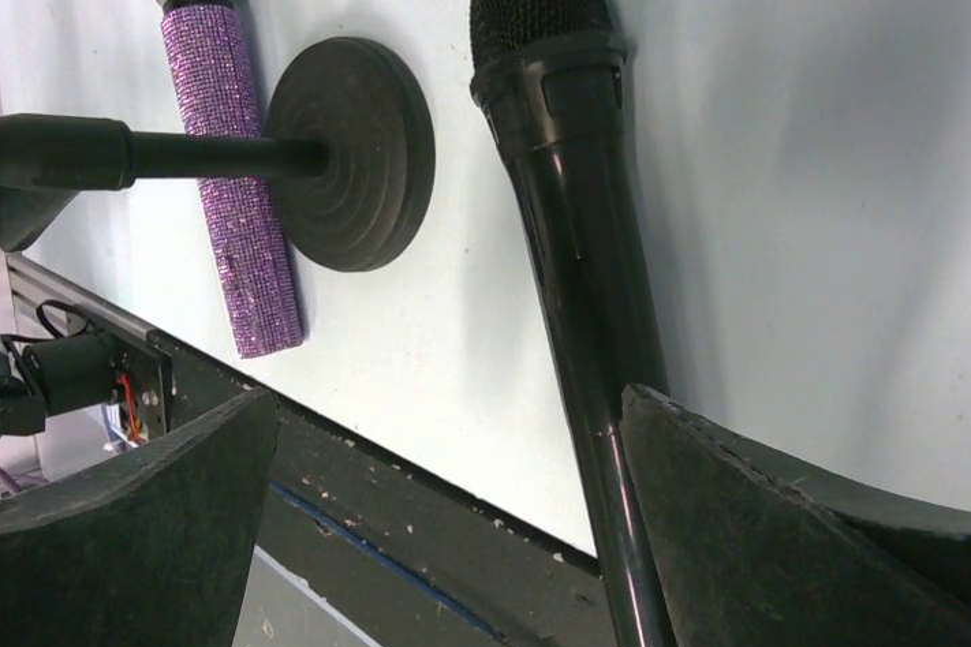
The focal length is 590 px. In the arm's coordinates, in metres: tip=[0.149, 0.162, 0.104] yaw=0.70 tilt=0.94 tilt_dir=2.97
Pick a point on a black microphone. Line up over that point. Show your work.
Black microphone: pixel (578, 232)
Going straight down, the gripper lands at: (564, 355)
Gap right in the picture ≈ 0.003 m
Gap up in the picture ≈ 0.039 m
Picture right, in the arm's axes = (cos(yaw), sin(yaw)) = (cos(0.70), sin(0.70)) = (0.765, 0.644)
Picture up, in the arm's axes = (-sin(yaw), cos(yaw)) = (-0.644, 0.765)
Move = gap right × picture right + gap up × picture up = 0.003 × (0.765, 0.644) + 0.039 × (-0.644, 0.765) = (-0.023, 0.032) m
Goal = tip + move = (0.149, 0.162) + (-0.023, 0.032) = (0.126, 0.194) m
Length of the move = √((-0.023)² + 0.032²) = 0.039 m
Lined up to begin with (within 0.02 m)? 0.039 ≥ 0.02, so no
